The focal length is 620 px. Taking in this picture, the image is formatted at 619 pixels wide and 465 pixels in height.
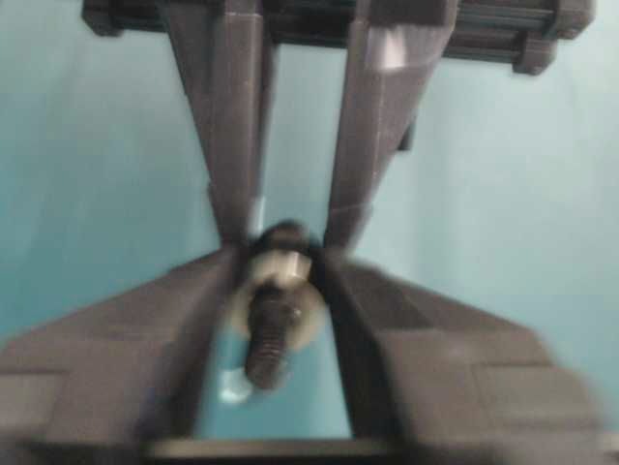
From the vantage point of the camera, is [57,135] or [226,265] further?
[57,135]

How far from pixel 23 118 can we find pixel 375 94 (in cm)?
26.3

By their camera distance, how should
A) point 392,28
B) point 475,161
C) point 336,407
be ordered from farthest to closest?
1. point 475,161
2. point 336,407
3. point 392,28

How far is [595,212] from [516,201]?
4.8cm

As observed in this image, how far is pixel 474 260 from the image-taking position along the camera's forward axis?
1.053ft

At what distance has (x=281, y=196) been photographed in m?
0.321

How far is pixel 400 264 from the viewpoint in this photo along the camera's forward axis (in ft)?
1.026

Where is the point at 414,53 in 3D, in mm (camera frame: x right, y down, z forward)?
(22, -32, 114)

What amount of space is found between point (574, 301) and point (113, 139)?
10.05 inches

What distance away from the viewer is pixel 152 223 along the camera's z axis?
0.303m

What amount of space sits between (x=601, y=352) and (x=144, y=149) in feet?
0.837

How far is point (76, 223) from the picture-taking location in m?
0.298

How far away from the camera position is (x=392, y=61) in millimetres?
114

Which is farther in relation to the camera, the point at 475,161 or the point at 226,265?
the point at 475,161

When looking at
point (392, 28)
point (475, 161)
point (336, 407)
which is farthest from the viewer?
point (475, 161)

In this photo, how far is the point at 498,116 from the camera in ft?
1.232

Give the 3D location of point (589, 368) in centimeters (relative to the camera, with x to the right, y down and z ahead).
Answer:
(14.4, 6.9, 30.2)

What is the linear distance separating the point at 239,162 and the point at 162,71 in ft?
0.821

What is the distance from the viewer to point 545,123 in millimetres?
379

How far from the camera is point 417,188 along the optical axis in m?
0.338

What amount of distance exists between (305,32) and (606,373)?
249mm

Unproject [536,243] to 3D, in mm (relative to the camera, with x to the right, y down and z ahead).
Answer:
(129, 8, 332)

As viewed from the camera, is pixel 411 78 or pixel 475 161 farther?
pixel 475 161
